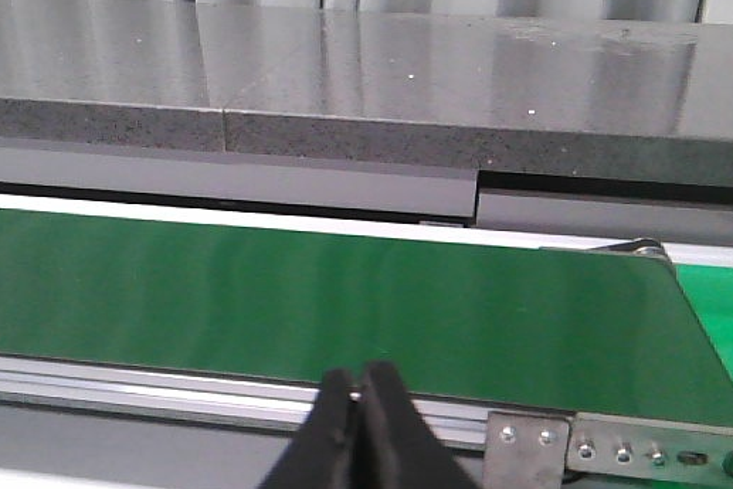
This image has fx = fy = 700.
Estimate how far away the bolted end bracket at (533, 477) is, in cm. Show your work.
True span ≈ 3.3 cm
Edges: (483, 472), (562, 480)
Span in the image = √((562 − 483)² + (480 − 472)²) = 79 px
Depth = focal length × true span / span in the image = 700 × 3.3 / 79 = 29.2 cm
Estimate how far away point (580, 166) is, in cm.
57.0
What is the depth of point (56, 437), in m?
0.38
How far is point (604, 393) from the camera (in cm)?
30.5
